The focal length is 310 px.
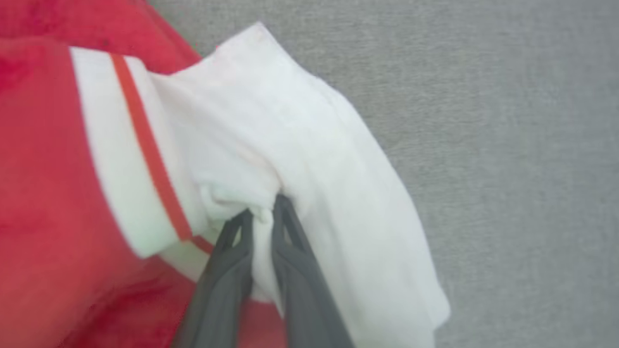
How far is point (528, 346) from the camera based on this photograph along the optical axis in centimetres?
15.4

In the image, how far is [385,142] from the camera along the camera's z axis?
0.151m

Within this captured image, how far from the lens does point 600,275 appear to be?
167 mm

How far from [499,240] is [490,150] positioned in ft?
0.144

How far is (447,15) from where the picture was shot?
171mm

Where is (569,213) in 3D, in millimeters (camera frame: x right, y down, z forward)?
(132, 20, 167)

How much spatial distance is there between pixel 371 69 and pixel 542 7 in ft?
0.381

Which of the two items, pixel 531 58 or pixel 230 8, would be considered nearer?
pixel 230 8

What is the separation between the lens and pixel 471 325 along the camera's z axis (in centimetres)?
14.8

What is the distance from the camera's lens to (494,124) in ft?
0.540

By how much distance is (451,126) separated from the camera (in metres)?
0.159

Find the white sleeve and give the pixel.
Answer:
(314, 173)

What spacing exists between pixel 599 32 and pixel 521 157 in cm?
10.3

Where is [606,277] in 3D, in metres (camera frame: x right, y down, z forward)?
(0.155, 0.054, 0.168)

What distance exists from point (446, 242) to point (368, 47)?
10.1 centimetres

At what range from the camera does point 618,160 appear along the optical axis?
0.179 m
